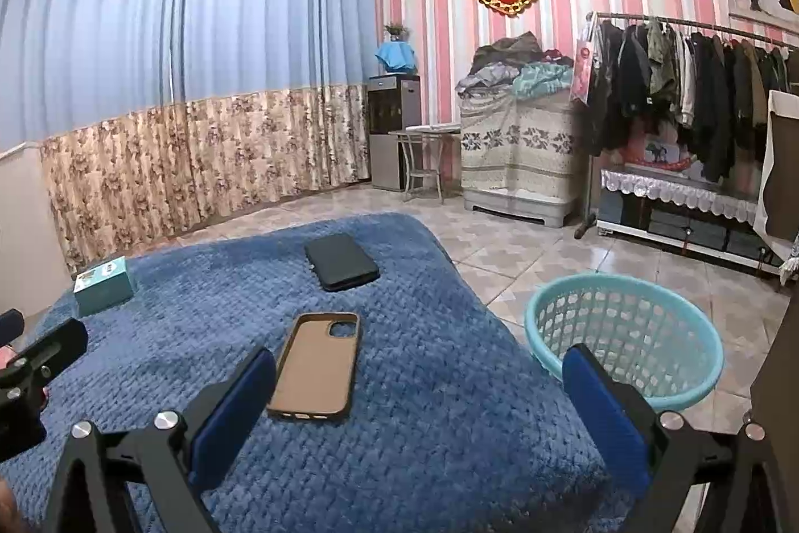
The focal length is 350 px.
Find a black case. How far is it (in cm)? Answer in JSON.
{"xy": [340, 262], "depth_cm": 50.3}
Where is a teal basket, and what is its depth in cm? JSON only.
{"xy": [623, 326], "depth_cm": 44.5}
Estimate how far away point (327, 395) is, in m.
0.28
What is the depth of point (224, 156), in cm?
232.7
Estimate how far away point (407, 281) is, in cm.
46.5
